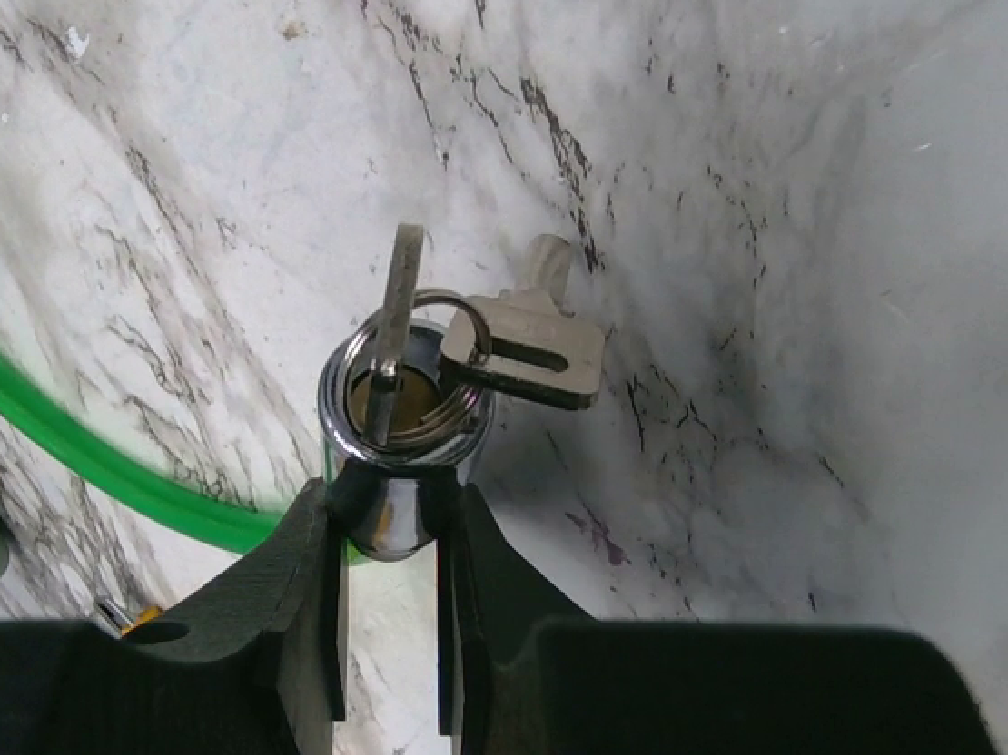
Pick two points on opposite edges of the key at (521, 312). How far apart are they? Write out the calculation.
Real span ≈ 1.9 cm
Endpoints: (470, 298), (603, 335)
Span in the image = √((603 - 470)² + (335 - 298)²) = 138 px
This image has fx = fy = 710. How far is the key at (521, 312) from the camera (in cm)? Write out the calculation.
Distance = focal length · real span / span in the image = 710 · 1.9 / 138 = 9.8 cm
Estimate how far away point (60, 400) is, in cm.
24.8
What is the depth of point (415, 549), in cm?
12.9
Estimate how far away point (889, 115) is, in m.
0.083
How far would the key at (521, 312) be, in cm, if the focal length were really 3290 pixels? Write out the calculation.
Distance = focal length · real span / span in the image = 3290 · 1.9 / 138 = 45.3 cm
